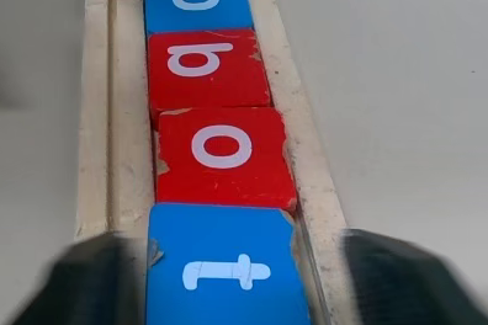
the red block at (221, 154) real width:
2.9 centimetres
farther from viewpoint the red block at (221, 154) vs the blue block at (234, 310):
the red block
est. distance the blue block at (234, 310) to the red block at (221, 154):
3.8 centimetres
